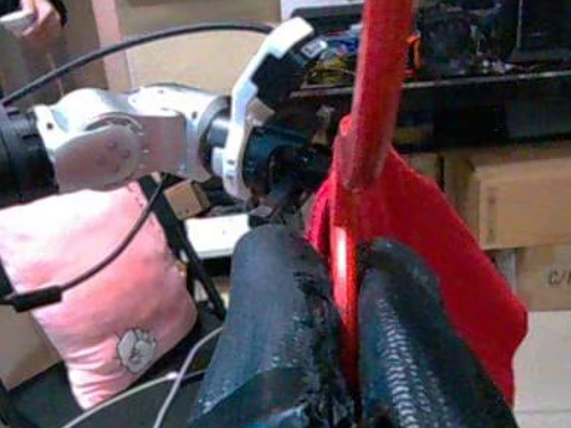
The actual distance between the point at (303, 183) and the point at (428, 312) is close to 34.2 centimeters.
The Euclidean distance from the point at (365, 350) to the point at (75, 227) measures 85.3 centimeters.
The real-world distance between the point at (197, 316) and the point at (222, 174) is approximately 68.9 centimeters.
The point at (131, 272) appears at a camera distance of 90.8 centimeters.
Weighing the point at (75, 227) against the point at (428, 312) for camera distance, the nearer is the point at (428, 312).
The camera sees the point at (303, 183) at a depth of 41.2 centimeters.
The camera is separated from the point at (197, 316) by 107.0 centimeters.
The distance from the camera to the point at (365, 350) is 6.9 centimeters.
